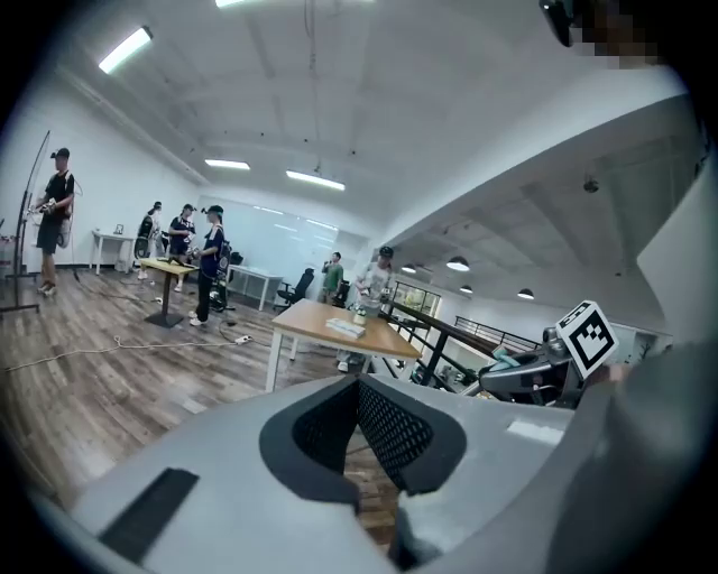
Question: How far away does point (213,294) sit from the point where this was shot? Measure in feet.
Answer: 8.5 feet

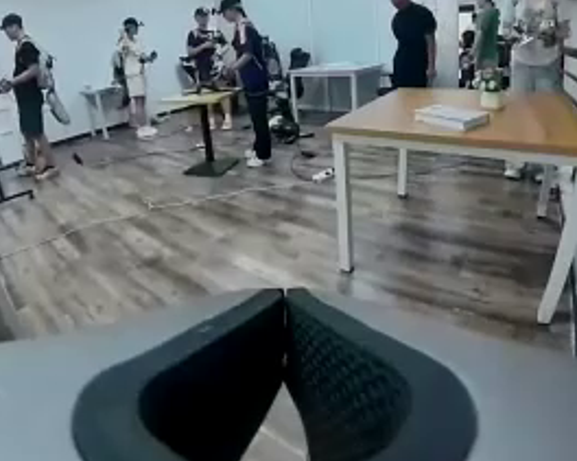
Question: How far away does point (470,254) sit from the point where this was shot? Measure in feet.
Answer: 5.5 feet

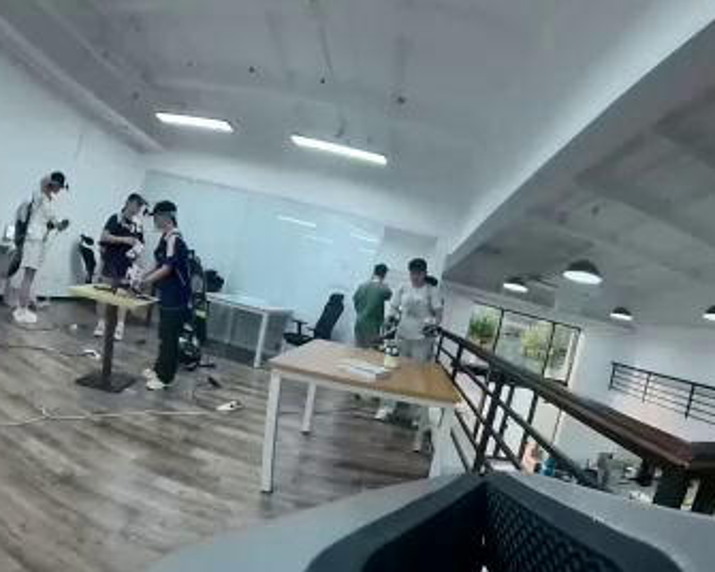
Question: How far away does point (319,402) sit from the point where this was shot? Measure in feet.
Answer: 11.2 feet

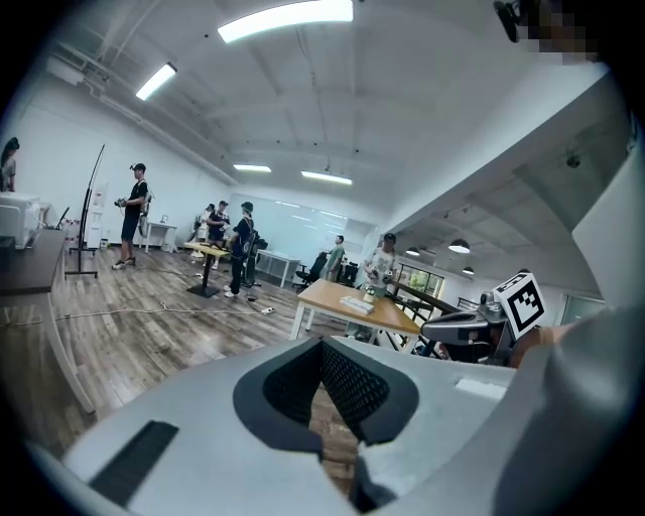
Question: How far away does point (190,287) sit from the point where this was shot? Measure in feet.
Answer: 6.7 feet

